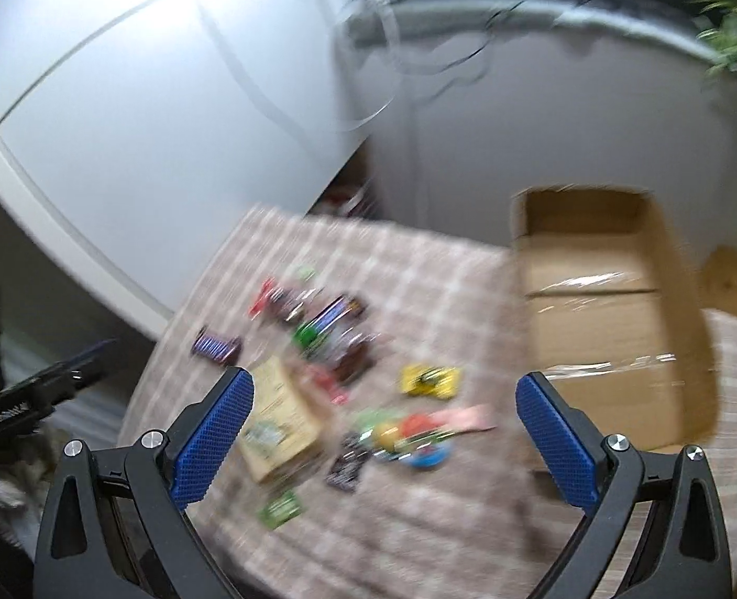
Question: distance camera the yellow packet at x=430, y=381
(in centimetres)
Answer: ~26.6cm

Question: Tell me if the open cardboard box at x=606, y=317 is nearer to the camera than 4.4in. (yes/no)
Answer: no

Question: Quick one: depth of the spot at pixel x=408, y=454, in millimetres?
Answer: ~232mm

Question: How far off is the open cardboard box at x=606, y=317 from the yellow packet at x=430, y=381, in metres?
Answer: ~0.178m

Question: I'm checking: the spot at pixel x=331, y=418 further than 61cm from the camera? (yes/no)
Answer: no

